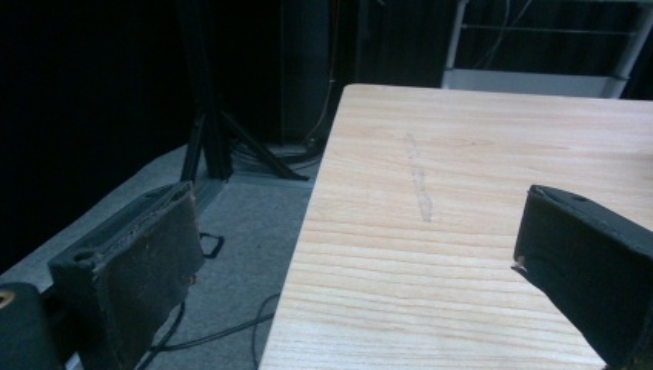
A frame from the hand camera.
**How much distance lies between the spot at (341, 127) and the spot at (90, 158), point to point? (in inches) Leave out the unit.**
38.9

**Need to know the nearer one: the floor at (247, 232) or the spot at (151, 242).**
spot at (151, 242)

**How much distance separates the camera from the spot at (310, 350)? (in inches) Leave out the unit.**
5.6

